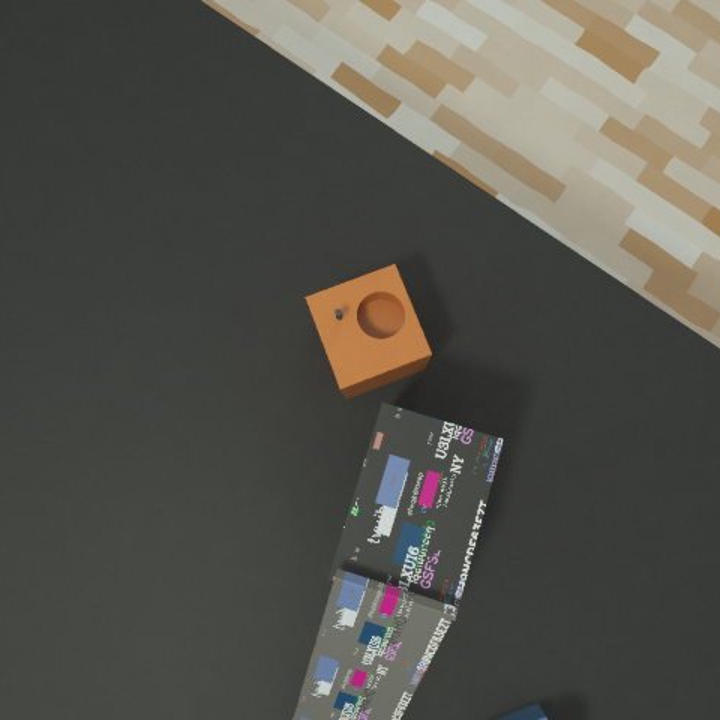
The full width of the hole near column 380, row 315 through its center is 0.035 meters.
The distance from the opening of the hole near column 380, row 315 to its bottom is 0.021 meters.
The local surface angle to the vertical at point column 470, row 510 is 90°.
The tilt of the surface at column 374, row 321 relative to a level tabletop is 0°.
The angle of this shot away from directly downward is 10°.
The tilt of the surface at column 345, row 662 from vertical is 48°.
